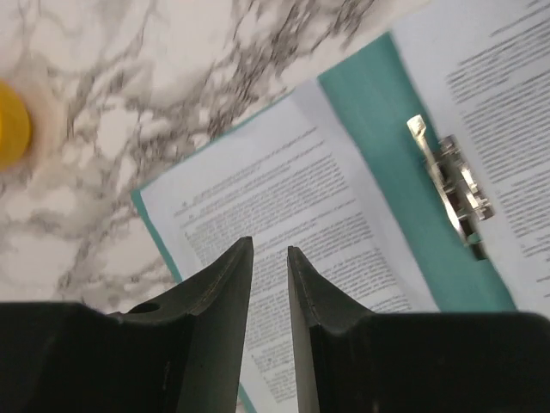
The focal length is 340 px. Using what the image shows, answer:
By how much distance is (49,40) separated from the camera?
0.344 metres

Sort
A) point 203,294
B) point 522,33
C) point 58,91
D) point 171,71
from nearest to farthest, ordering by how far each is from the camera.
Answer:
1. point 203,294
2. point 522,33
3. point 171,71
4. point 58,91

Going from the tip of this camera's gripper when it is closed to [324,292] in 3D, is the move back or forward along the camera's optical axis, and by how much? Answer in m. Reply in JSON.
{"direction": "back", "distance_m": 0.057}

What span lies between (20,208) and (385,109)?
401 millimetres

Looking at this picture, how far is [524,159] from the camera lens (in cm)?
26.2

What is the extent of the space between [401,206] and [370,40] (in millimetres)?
141

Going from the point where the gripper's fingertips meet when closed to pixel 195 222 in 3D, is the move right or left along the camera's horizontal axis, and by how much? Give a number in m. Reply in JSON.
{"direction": "left", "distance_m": 0.074}

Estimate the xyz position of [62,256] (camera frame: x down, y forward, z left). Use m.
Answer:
(0.051, 0.371, 0.239)

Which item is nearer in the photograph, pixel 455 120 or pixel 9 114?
pixel 455 120

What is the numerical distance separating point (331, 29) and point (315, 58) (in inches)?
1.02

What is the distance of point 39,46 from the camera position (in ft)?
1.138

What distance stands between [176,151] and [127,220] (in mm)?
91

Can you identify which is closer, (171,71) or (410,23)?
(410,23)

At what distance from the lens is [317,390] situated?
0.061m

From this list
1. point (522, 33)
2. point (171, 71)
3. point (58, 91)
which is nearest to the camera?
point (522, 33)

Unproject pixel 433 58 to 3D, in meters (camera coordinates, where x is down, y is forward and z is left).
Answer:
(-0.123, 0.269, -0.126)

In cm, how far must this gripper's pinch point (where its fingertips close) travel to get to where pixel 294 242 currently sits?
16.4

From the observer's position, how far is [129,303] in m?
0.359

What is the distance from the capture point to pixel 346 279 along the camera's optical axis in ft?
1.002

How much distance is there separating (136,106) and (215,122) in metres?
0.086

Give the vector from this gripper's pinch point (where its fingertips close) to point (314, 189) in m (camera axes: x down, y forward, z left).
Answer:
(-0.038, 0.153, -0.040)

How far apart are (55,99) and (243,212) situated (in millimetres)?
236

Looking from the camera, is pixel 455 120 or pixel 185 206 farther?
pixel 185 206

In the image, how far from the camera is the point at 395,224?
0.954 ft

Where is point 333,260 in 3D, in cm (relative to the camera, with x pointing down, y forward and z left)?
(4.5, 30.6, -5.1)

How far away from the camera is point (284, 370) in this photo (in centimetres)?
32.9

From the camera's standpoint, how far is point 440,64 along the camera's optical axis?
0.268 m
